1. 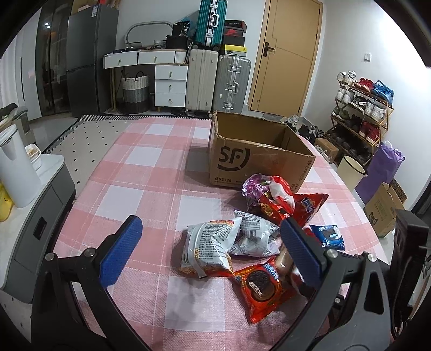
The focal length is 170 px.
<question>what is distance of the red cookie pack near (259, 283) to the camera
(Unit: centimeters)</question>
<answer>approximately 16.6 cm</answer>
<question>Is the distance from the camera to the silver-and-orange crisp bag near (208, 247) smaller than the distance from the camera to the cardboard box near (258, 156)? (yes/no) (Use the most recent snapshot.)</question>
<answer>yes</answer>
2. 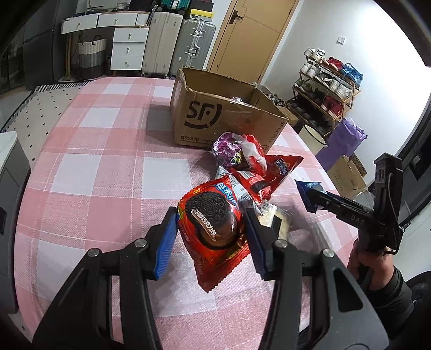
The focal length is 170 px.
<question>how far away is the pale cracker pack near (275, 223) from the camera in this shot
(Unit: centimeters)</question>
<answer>approximately 22.4 cm</answer>
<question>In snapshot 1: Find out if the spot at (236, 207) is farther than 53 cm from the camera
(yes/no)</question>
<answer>no</answer>
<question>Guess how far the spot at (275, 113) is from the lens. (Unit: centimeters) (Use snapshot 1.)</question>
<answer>approximately 234.1 cm</answer>
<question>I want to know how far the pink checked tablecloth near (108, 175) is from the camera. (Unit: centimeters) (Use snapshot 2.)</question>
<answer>approximately 20.8 cm</answer>
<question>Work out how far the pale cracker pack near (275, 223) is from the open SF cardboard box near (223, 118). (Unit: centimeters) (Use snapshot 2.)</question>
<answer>approximately 18.2 cm</answer>
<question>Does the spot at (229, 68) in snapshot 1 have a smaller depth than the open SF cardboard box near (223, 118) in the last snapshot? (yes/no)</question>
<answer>no</answer>
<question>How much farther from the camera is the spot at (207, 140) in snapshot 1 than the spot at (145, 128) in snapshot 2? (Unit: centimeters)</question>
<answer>17.9 cm</answer>
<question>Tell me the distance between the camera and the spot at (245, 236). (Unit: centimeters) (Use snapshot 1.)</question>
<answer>approximately 20.4 cm</answer>
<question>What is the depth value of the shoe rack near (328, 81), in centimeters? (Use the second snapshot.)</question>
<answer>approximately 112.7 cm</answer>
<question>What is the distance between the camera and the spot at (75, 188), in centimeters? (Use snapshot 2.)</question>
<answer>approximately 17.4 cm</answer>
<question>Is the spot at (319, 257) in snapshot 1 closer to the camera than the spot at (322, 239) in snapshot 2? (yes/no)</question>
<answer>yes</answer>
